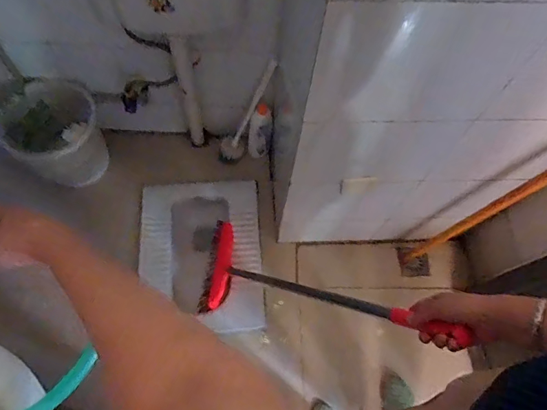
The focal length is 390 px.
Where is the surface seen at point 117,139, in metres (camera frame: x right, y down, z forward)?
(-0.570, -0.237, 1.404)

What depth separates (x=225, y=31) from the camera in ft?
3.383

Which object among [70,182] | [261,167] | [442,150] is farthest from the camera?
[261,167]

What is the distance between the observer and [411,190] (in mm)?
1026

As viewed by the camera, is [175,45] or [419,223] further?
[419,223]

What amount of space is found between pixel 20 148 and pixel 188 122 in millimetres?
528

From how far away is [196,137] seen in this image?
143.5 cm

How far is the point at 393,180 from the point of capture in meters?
0.975

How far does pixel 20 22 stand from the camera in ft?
3.345

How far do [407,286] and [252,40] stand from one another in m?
0.932

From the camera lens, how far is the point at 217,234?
53.57 inches

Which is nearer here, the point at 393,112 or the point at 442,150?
the point at 393,112

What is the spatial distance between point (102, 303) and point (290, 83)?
0.932 metres

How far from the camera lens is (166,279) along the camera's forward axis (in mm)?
1292

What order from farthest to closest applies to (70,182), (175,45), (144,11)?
1. (70,182)
2. (175,45)
3. (144,11)

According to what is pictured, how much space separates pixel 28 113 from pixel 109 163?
290mm

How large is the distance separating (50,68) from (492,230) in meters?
1.417

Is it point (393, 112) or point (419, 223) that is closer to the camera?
point (393, 112)

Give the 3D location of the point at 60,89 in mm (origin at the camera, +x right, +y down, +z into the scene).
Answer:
(-686, -373, 1236)

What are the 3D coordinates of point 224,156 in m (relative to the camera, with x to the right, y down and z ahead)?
(-0.187, -0.185, 1.474)

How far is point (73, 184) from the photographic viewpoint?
4.387ft

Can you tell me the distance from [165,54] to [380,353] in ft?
3.680

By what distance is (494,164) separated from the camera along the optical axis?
0.915 metres
